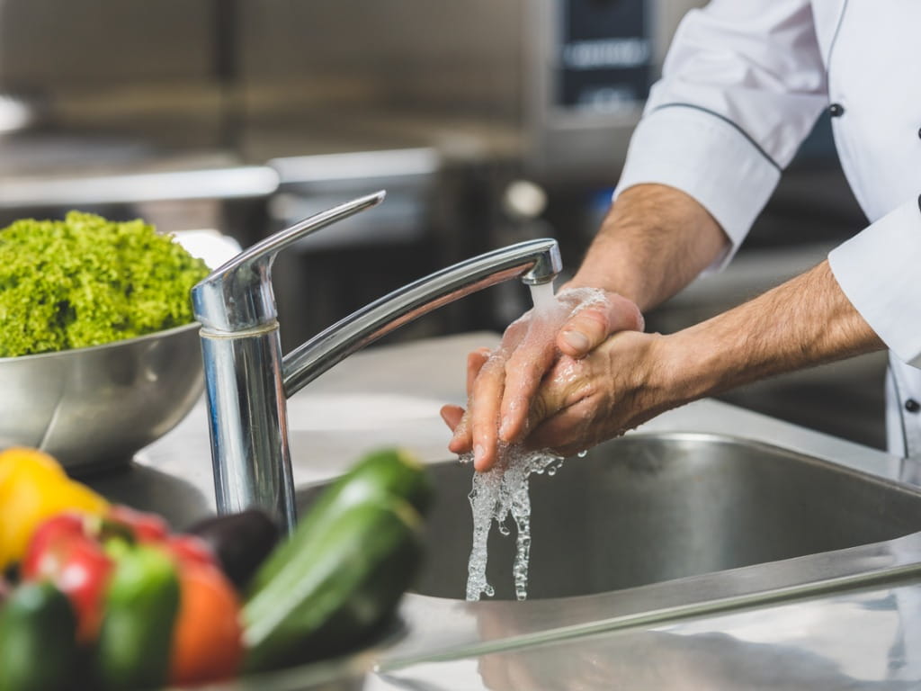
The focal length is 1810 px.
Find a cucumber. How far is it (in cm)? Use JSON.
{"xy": [352, 494], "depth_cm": 117.7}
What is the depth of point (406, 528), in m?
1.148
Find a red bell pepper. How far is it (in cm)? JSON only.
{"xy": [71, 568], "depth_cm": 107.9}
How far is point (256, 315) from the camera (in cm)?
167.8
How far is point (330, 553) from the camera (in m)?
1.133
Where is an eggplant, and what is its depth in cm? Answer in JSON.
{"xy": [238, 541], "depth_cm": 119.9}
